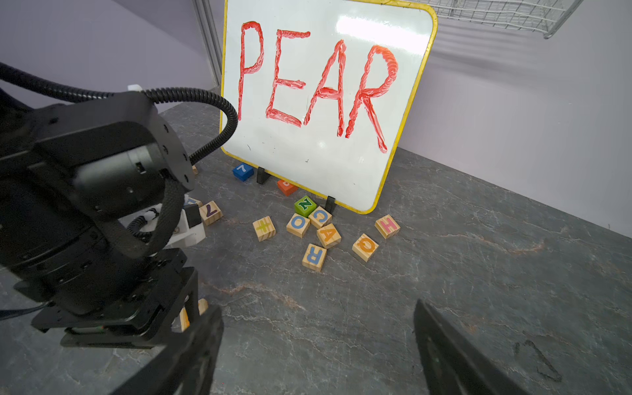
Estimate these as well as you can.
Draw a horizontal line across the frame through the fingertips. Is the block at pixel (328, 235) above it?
yes

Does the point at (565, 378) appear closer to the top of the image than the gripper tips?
no

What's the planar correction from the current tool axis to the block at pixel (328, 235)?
right 1.7cm, then down 13.1cm

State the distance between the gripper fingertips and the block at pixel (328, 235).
26.8cm

